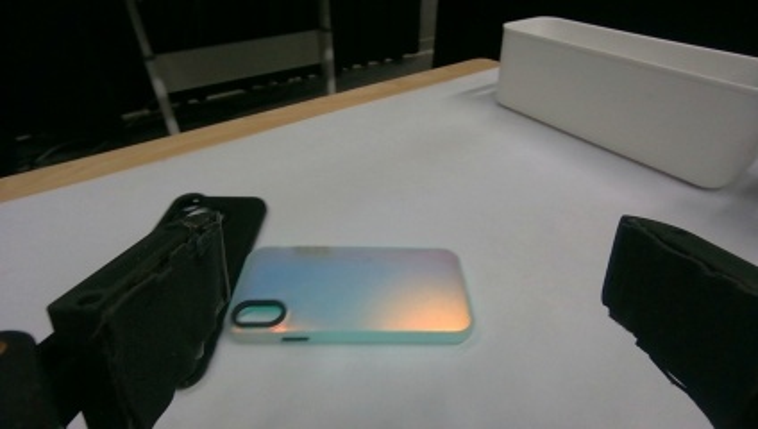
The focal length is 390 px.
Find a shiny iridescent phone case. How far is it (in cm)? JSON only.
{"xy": [319, 294], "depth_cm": 24.2}
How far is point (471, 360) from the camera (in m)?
0.22
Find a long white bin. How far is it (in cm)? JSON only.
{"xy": [653, 97], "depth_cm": 35.1}
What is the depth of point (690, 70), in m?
0.40
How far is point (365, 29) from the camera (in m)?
2.38
